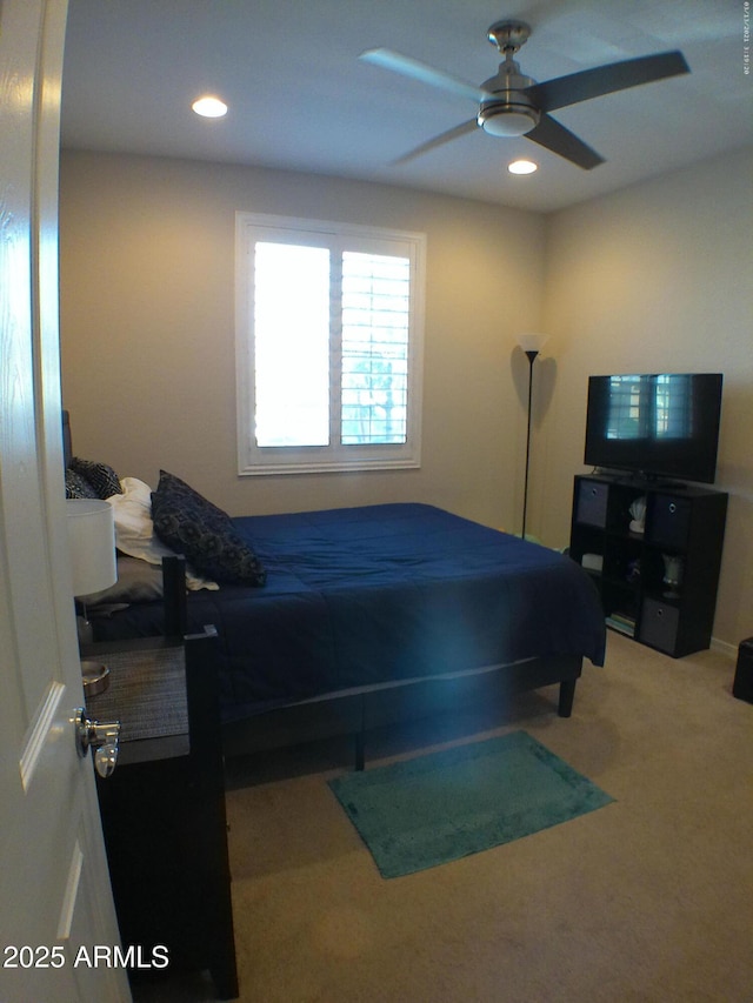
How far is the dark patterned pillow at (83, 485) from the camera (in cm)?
238.9
